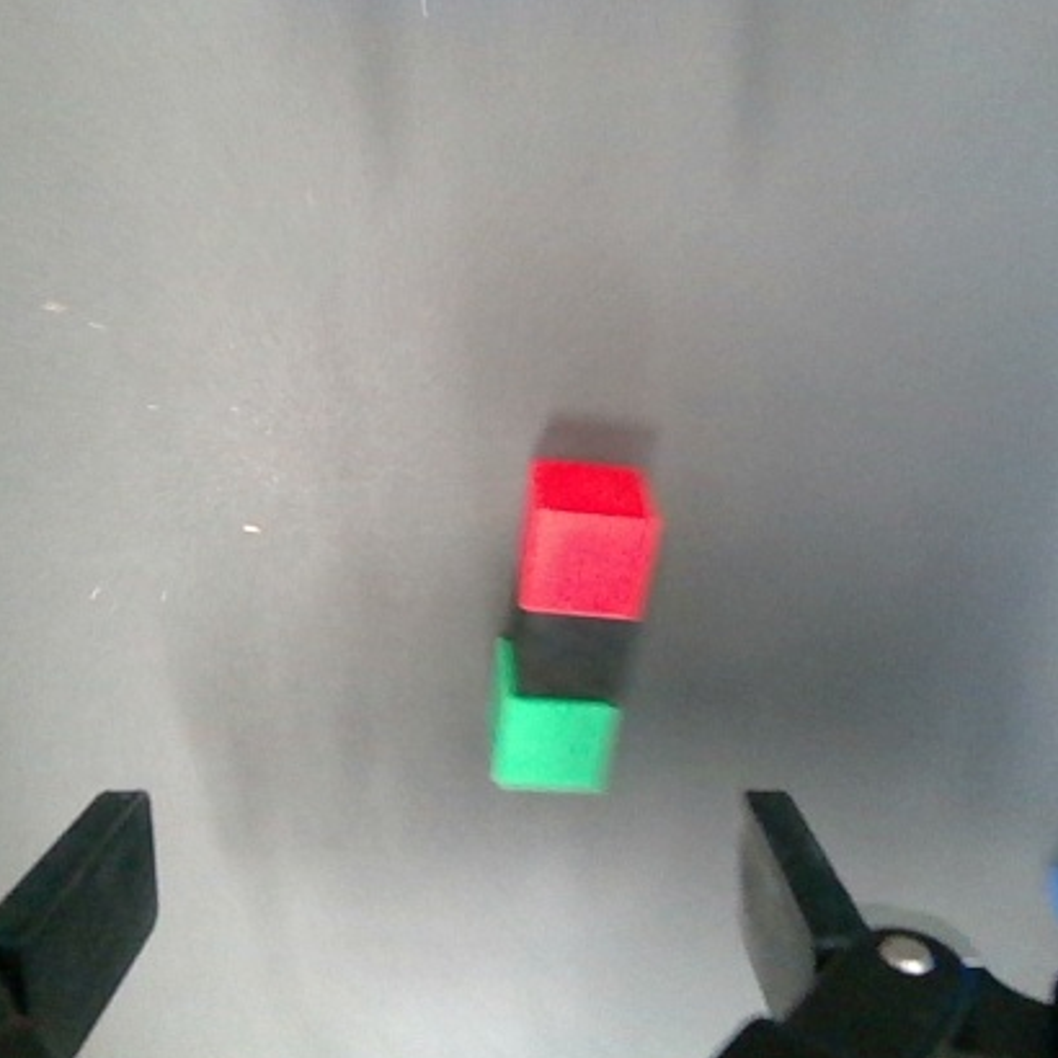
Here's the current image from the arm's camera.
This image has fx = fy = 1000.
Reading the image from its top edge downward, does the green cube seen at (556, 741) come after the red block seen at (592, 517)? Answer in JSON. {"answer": "yes"}
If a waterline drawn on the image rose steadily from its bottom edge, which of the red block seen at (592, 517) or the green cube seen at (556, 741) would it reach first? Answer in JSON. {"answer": "the green cube"}
